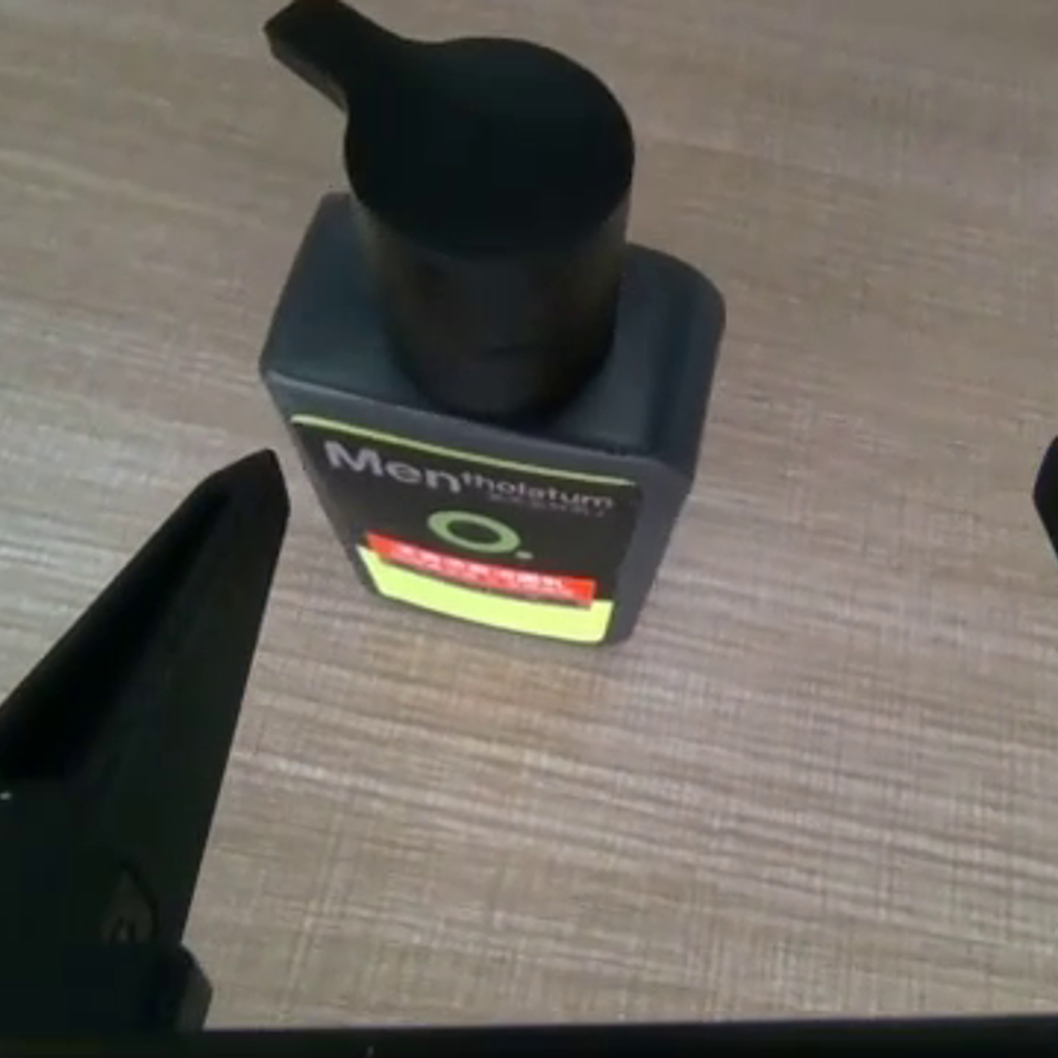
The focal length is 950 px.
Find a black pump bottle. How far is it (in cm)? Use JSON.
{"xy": [489, 357], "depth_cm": 12.5}
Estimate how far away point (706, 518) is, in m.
0.237
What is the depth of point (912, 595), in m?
0.234
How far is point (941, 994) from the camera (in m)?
0.202
